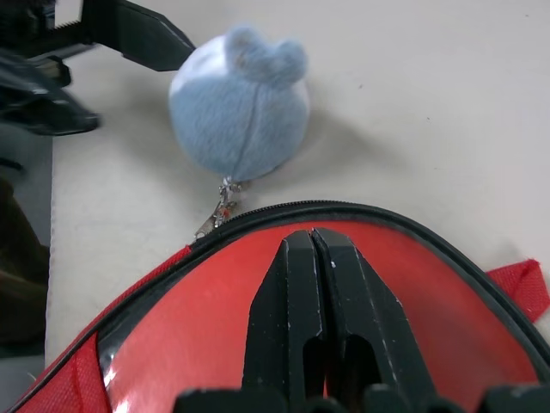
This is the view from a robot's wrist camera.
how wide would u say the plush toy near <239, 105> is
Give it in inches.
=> 2.7 in
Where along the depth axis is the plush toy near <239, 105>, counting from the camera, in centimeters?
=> 15.2 cm
